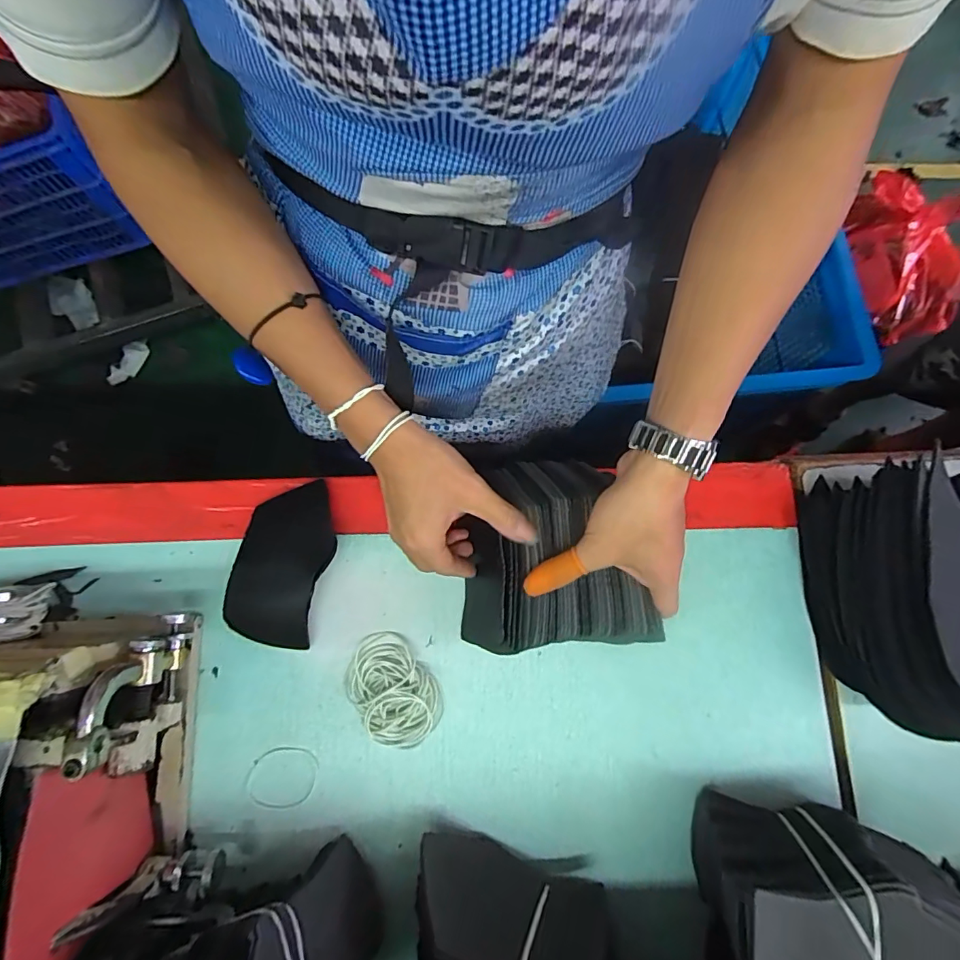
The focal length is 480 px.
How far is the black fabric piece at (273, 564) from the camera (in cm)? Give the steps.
Edges: (318, 478), (269, 646)
Real size ≈ 15.4 cm
Size in the image = √((318 − 269)² + (646 − 478)²) = 175 px
Depth = focal length × real size / size in the image = 480 × 15.4 / 175 = 42.2 cm
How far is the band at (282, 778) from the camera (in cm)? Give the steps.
Edges: (247, 777), (316, 777)
Real size ≈ 5.7 cm
Size in the image = 316 − 247 = 69 px
Depth = focal length × real size / size in the image = 480 × 5.7 / 69 = 39.7 cm
